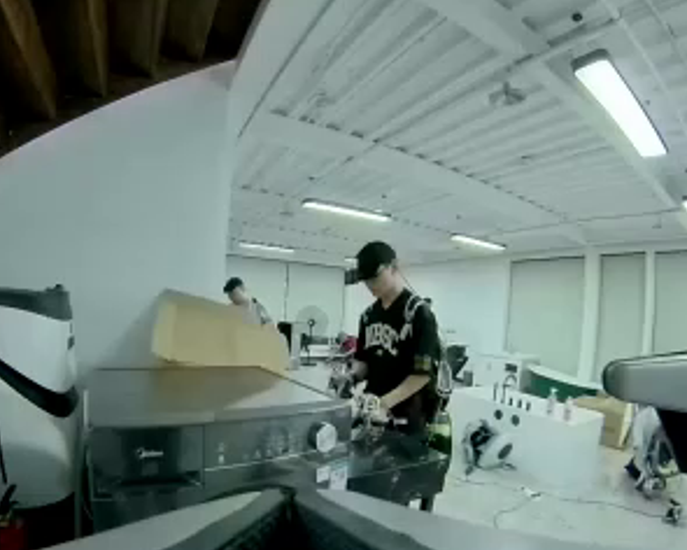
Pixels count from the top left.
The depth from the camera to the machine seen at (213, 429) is 0.576 m.
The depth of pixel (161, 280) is 1.645 m.
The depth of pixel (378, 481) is 1.026 m.
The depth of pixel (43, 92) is 1.080 m.
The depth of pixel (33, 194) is 1.269 m.
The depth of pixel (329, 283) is 6.412 m.
